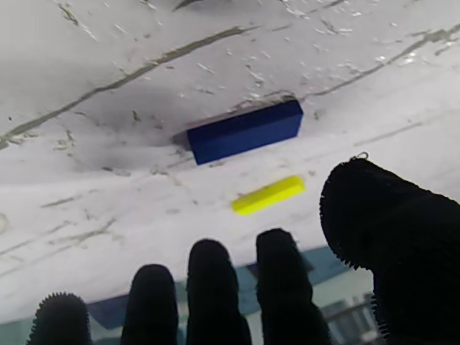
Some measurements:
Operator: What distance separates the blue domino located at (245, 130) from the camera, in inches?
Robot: I'd estimate 5.7 in.
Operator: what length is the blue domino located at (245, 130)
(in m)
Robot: I'd guess 0.044 m.
